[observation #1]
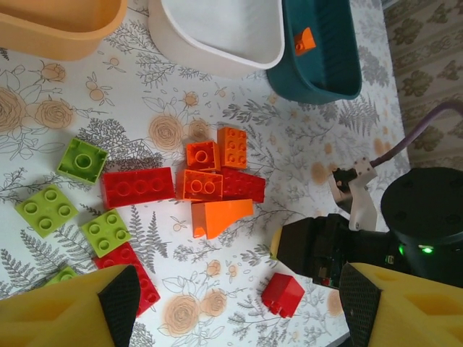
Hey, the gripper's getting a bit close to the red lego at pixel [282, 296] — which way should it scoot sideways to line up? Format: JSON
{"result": "right"}
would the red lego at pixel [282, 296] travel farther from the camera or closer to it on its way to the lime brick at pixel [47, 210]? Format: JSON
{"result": "closer"}
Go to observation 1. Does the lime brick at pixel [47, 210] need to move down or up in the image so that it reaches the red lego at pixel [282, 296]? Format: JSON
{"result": "down"}
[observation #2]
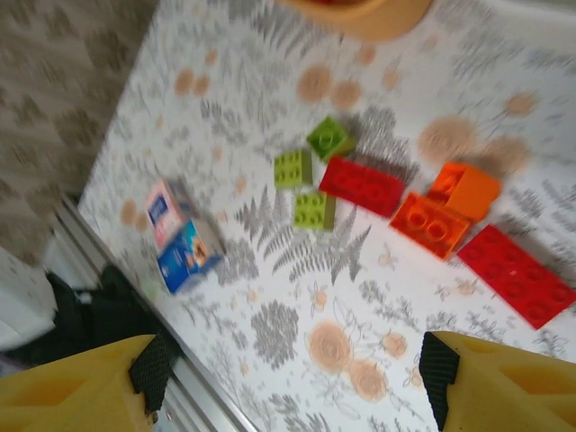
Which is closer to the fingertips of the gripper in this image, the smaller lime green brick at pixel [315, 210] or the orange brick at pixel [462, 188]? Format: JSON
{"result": "orange brick"}
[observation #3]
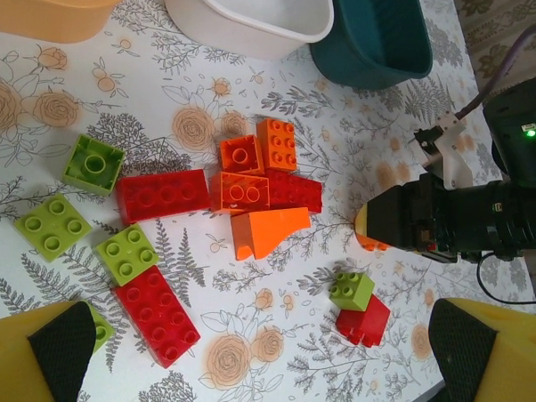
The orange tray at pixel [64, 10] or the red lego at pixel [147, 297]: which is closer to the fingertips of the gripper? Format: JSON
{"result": "red lego"}
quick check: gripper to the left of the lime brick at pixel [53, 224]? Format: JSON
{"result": false}
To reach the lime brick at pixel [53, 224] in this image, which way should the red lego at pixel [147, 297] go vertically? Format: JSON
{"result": "up"}
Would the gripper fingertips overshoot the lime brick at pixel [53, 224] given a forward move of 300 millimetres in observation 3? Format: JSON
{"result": true}
